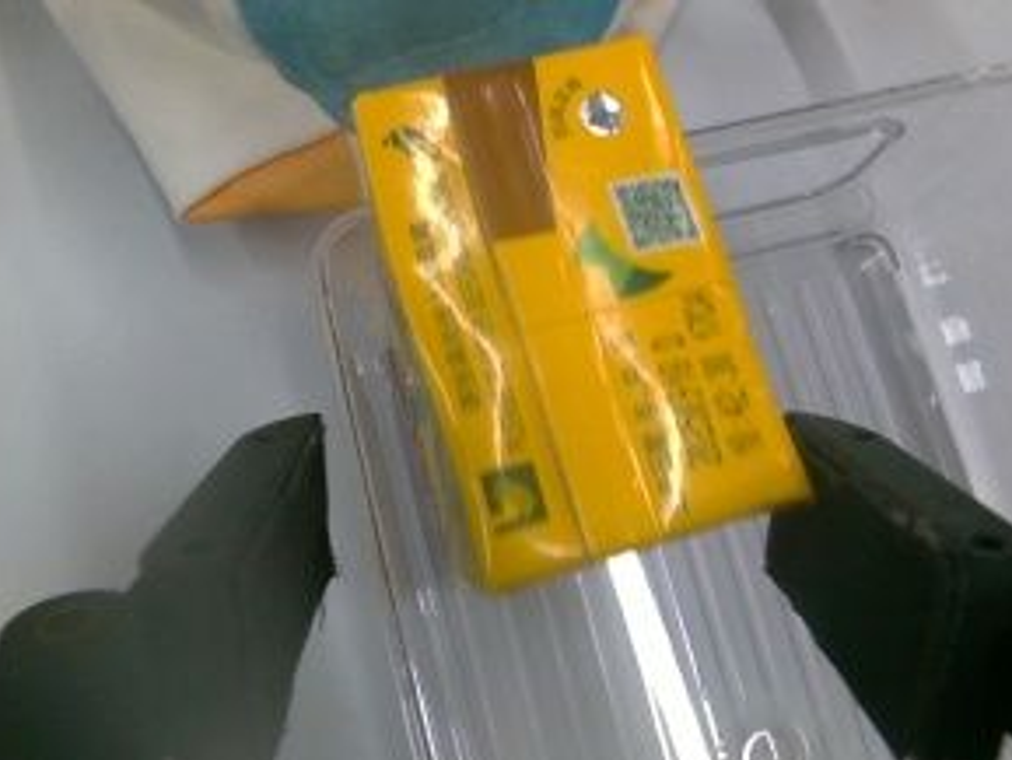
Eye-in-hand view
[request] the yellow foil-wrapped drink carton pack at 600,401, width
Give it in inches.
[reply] 1.8 in
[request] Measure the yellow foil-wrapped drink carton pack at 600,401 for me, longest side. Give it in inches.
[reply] 2.8 in
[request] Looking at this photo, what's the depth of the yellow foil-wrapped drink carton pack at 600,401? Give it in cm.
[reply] 10.4 cm
